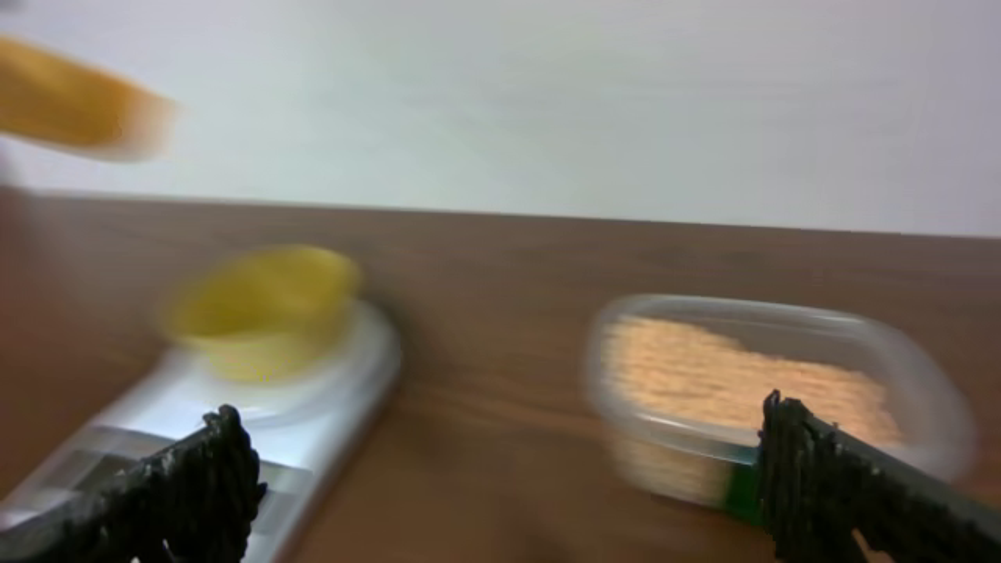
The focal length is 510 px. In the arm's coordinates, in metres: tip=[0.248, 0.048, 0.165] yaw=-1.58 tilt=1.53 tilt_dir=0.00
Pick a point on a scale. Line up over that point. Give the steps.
Scale: at (307, 415)
Where the gripper would land: below the picture
Error right in the picture ≈ -0.130 m
Error up in the picture ≈ 0.173 m
Picture right, in the arm's axes = (cos(yaw), sin(yaw)) = (cos(-1.58), sin(-1.58)) = (-0.009, -1.000)
Picture up, in the arm's axes = (-sin(yaw), cos(yaw)) = (1.000, -0.009)
Move = error right × picture right + error up × picture up = -0.130 × (-0.009, -1.000) + 0.173 × (1.000, -0.009) = (0.174, 0.128) m
Target = tip + move = (0.248, 0.048) + (0.174, 0.128) = (0.422, 0.176) m
Distance to move = √(0.174² + 0.128²) = 0.216 m
Lined up before moving (within 0.02 m)? 0.216 ≥ 0.02, so no
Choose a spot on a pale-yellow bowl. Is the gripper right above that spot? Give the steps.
Pale-yellow bowl: at (261, 315)
Where the gripper would land: below the picture
Error right in the picture ≈ -0.188 m
Error up in the picture ≈ 0.258 m
Picture right, in the arm's axes = (cos(yaw), sin(yaw)) = (cos(-1.58), sin(-1.58)) = (-0.009, -1.000)
Picture up, in the arm's axes = (-sin(yaw), cos(yaw)) = (1.000, -0.009)
Move = error right × picture right + error up × picture up = -0.188 × (-0.009, -1.000) + 0.258 × (1.000, -0.009) = (0.260, 0.186) m
Target = tip + move = (0.248, 0.048) + (0.260, 0.186) = (0.508, 0.234) m
Distance to move = √(0.260² + 0.186²) = 0.320 m
Lined up (within 0.02 m)? 0.320 ≥ 0.02, so no
